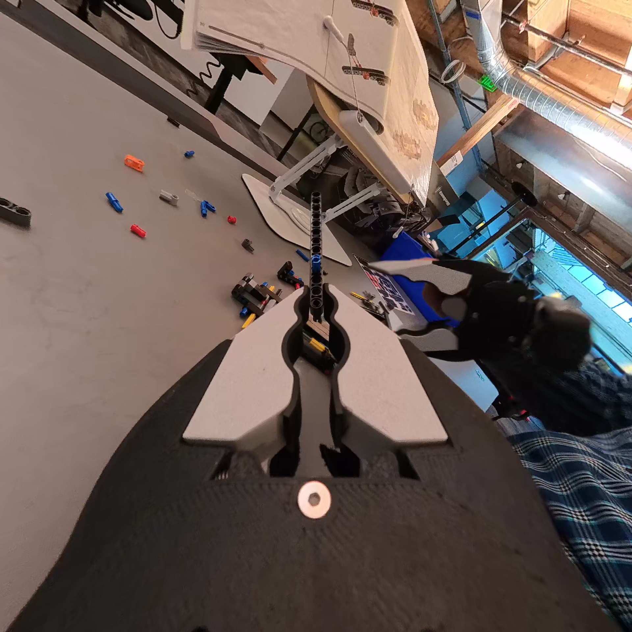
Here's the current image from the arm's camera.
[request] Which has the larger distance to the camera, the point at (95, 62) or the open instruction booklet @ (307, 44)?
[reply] The point at (95, 62)
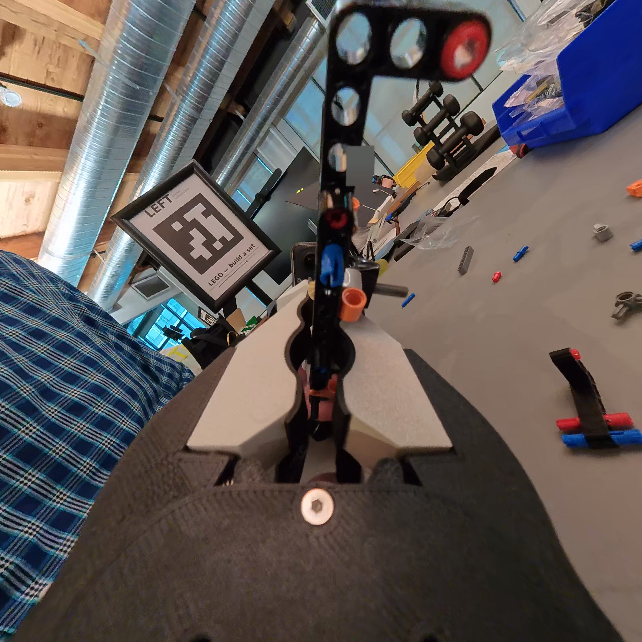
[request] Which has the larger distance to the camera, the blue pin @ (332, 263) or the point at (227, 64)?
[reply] The point at (227, 64)
